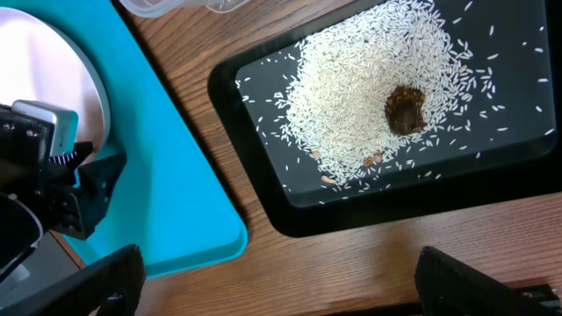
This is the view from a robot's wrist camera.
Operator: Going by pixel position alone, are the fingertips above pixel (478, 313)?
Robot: yes
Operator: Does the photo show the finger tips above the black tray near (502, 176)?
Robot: no
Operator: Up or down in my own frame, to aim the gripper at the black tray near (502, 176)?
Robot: down
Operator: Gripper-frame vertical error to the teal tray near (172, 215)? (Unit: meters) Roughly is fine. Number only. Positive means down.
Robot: 0.16
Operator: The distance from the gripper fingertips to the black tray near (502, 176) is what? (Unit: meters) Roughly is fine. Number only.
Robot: 0.26
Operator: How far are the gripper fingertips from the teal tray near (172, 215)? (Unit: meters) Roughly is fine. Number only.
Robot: 0.32
